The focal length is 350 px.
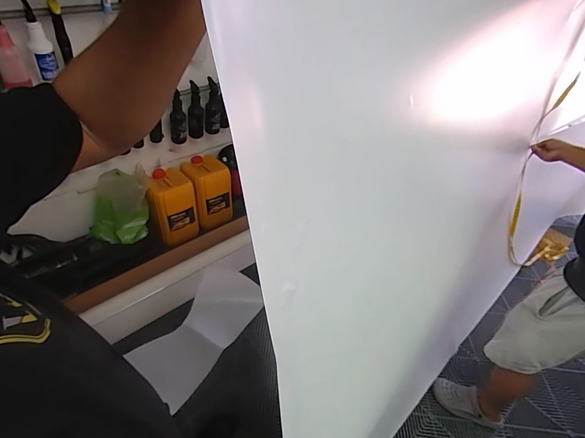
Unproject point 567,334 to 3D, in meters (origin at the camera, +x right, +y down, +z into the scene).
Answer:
(0.744, 0.314, 0.994)

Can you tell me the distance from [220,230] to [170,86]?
1604mm

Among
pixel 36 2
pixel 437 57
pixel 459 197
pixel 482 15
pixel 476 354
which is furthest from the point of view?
pixel 476 354

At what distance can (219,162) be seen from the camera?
203.8 cm

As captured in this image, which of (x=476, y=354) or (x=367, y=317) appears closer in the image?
(x=367, y=317)

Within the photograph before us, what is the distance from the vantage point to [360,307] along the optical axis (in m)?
0.979

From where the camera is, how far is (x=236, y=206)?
2.287 meters

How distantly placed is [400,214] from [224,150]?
139.3 centimetres

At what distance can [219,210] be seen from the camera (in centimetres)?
202.1

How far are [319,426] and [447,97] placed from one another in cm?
110.1

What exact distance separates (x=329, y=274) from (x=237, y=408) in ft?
2.688

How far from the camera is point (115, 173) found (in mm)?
1603

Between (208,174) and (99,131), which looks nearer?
(99,131)

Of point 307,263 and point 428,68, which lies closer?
point 307,263

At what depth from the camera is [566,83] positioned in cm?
125.8

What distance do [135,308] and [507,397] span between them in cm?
157.8

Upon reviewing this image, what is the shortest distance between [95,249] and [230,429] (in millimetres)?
1134

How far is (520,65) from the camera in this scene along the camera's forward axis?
108.7 cm

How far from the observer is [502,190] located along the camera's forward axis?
146.0 centimetres

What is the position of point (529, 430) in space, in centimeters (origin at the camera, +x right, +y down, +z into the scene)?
(92.9, 83.8, 143.7)

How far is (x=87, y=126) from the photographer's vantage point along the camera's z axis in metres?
0.317

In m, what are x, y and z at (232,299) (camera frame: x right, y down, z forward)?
(-0.303, 0.401, 1.691)

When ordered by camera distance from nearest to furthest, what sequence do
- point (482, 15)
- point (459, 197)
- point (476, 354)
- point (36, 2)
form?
point (482, 15)
point (36, 2)
point (459, 197)
point (476, 354)
